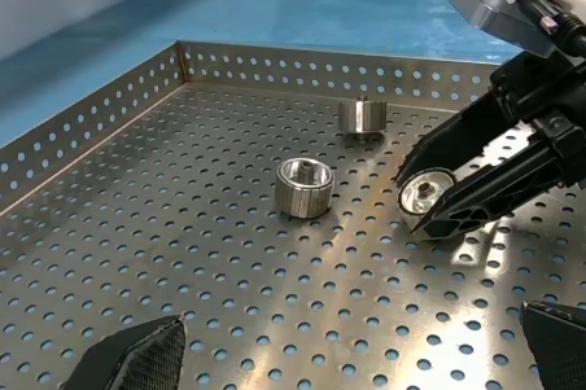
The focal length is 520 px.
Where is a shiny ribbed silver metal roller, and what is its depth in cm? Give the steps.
Location: (305, 182)
Edge pixels: (275, 187), (332, 187)
Size in the image = 332 − 275 = 57 px
True size ≈ 3.7 cm
Distance = focal length × true size / size in the image = 520 × 3.7 / 57 = 33.8 cm
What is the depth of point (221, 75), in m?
0.50
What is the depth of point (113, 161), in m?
0.41
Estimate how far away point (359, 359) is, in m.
0.25
